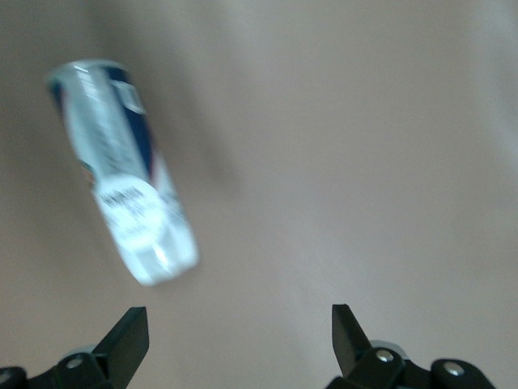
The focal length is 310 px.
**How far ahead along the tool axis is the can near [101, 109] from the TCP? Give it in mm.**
123 millimeters ahead.

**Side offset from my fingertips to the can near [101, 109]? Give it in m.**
Just about 0.127 meters left.

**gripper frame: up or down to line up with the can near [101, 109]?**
The gripper should go up.

